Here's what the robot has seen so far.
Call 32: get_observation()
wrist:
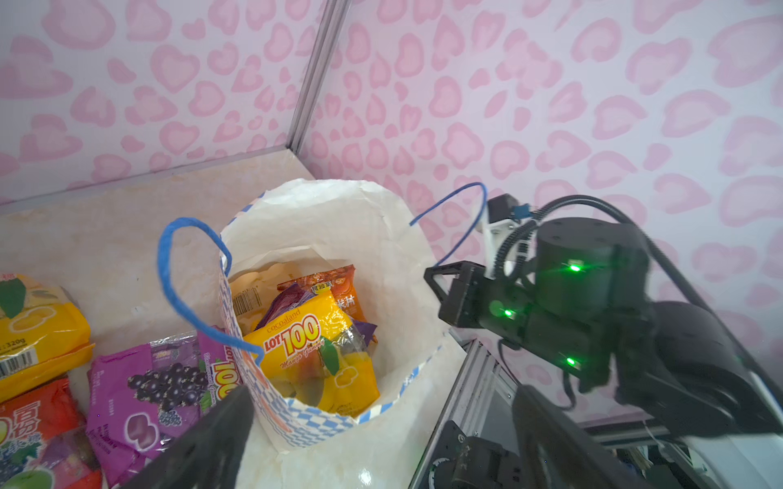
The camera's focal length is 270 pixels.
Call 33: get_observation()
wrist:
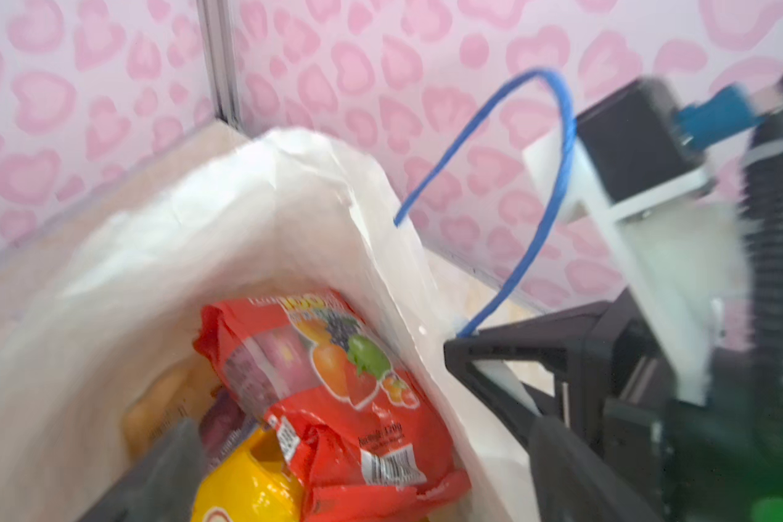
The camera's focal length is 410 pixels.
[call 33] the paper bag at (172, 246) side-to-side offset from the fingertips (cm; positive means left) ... +11.4
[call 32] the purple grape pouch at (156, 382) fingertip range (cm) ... 37.3
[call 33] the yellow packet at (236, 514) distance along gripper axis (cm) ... 6.6
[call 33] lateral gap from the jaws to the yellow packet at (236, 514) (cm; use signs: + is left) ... +6.6
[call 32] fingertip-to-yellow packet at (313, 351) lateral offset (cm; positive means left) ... +8.1
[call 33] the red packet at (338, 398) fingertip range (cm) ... 16.7
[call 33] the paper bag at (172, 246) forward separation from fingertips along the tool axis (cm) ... 15.4
